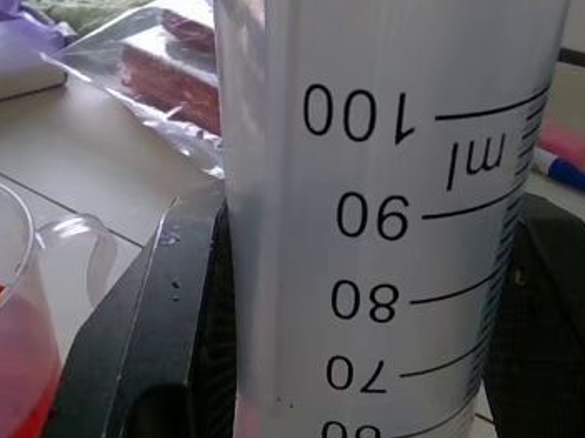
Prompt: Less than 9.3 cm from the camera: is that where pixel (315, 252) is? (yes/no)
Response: Yes.

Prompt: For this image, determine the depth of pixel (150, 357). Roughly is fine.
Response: 6 cm.

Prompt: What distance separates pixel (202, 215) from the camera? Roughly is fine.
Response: 8 cm.

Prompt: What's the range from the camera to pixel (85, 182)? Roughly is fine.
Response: 41 cm.

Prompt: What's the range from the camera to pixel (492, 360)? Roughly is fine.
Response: 8 cm.

